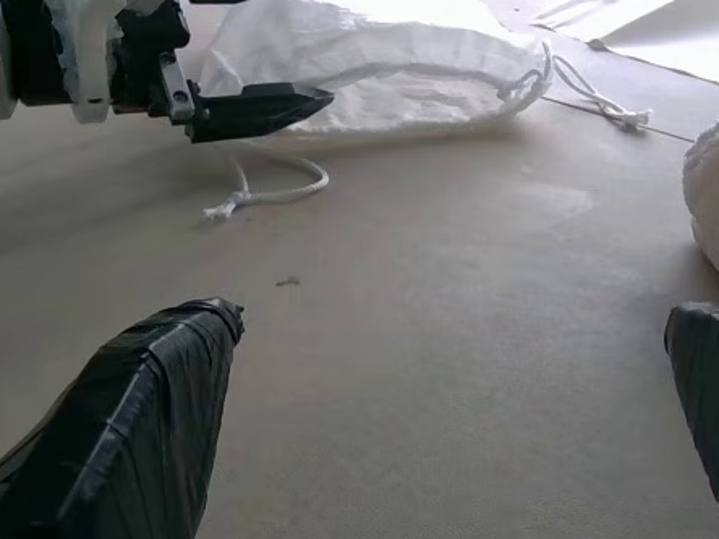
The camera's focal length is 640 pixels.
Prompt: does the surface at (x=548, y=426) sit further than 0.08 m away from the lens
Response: Yes

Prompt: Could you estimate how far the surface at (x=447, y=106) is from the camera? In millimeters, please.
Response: 331 mm

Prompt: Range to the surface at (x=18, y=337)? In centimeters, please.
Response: 21.4 cm

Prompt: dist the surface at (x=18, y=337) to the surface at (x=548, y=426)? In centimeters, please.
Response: 17.0 cm

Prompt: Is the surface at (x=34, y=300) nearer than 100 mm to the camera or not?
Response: No

